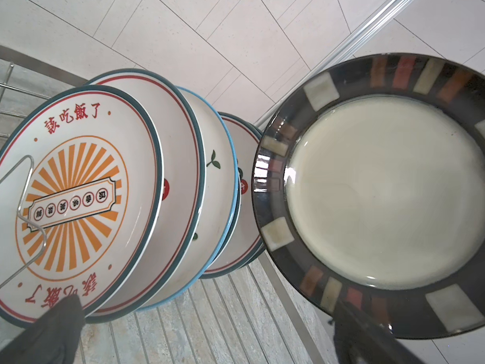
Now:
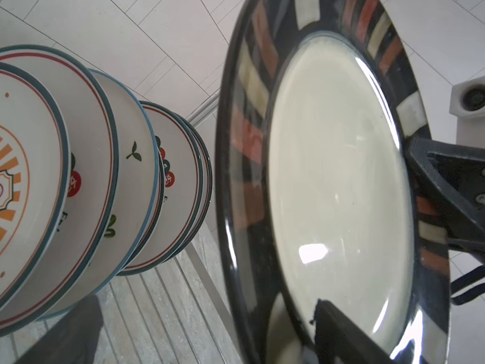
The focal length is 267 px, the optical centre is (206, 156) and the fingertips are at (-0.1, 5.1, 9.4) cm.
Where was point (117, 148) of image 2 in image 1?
[203, 157]
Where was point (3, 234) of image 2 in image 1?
[109, 232]
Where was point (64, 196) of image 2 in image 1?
[159, 200]
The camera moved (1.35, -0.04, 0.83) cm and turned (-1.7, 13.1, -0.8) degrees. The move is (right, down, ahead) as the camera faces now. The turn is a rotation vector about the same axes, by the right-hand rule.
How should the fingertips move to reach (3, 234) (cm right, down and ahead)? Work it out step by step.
In image 1: (109, 232)
Lens distortion: small
With the camera's turn undone = (109, 232) rotated by (1.7, -13.1, 0.8) degrees = (32, 230)
Shift in x = 32 - 3 = 29 px
Pixels from centre = 32 - 206 = -174 px
Depth = (focal length * move right - pixels from centre * move ahead) / shift = (267 * 1.35 - (-174) * 0.83) / 29 = (360.45 - (-144.42)) / 29 = 504.87 / 29 = 17.4 cm
Right of the camera: about -13.2 cm
Down from the camera: about 4.7 cm
Offset = (right, down, depth) - fingertips = (-13.2, 4.7, 17.4) - (-0.1, 5.1, 9.4) = (-13.1, -0.4, 8.0) cm
Between the fingers? no
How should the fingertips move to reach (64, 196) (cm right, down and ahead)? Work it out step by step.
In image 1: (159, 200)
Lens distortion: small
With the camera's turn undone = (159, 200) rotated by (1.7, -13.1, 0.8) degrees = (92, 194)
Shift in x = 92 - 64 = 28 px
Pixels from centre = 92 - 206 = -114 px
Depth = (focal length * move right - pixels from centre * move ahead) / shift = (267 * 1.35 - (-114) * 0.83) / 28 = (360.45 - (-94.62)) / 28 = 455.07 / 28 = 16.3 cm
Right of the camera: about -8.7 cm
Down from the camera: about 2.2 cm
Offset = (right, down, depth) - fingertips = (-8.7, 2.2, 16.3) - (-0.1, 5.1, 9.4) = (-8.6, -2.9, 6.9) cm
Between the fingers? no
